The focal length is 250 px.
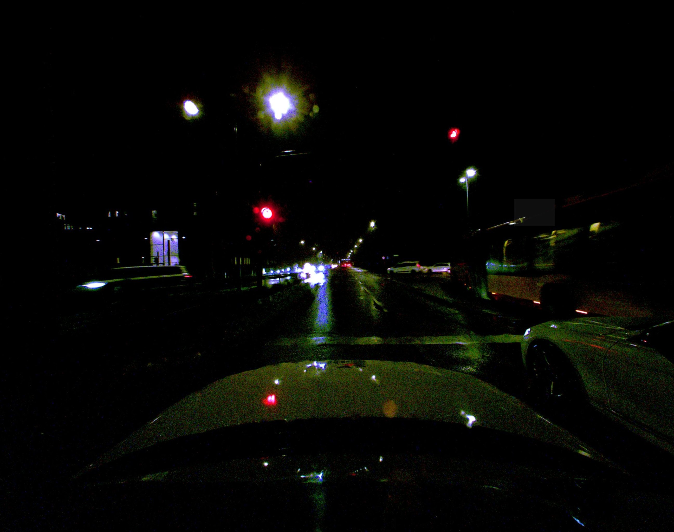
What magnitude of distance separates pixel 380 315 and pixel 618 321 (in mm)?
5537

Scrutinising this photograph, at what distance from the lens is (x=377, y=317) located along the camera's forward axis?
289 inches

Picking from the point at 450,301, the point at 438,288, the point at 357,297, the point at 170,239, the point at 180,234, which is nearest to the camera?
the point at 450,301

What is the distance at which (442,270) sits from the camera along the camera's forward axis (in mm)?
34901

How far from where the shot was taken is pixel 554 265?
6130mm

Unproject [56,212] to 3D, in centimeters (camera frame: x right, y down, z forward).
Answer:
(-321, -58, 283)

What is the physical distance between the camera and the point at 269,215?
28.9 ft

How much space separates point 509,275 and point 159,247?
107ft

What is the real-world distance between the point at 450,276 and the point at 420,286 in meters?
5.00

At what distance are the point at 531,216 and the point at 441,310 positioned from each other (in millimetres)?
3651

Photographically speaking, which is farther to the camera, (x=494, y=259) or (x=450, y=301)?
(x=450, y=301)

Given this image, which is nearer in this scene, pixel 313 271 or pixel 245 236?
pixel 313 271

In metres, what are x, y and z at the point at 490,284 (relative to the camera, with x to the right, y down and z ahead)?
(5.38, 0.70, 9.10)

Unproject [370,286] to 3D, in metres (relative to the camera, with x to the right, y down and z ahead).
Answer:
(1.98, 1.49, 17.32)

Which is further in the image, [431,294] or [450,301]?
[431,294]

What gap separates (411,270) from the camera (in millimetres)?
33766

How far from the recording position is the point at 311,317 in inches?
299

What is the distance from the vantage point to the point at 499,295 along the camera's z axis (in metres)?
8.56

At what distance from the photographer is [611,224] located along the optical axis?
4.61 metres

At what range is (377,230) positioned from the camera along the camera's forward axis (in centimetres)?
5858

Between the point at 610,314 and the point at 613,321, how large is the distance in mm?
667

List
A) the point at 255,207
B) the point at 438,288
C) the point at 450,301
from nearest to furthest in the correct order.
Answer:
the point at 255,207, the point at 450,301, the point at 438,288

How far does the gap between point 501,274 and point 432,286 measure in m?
8.24
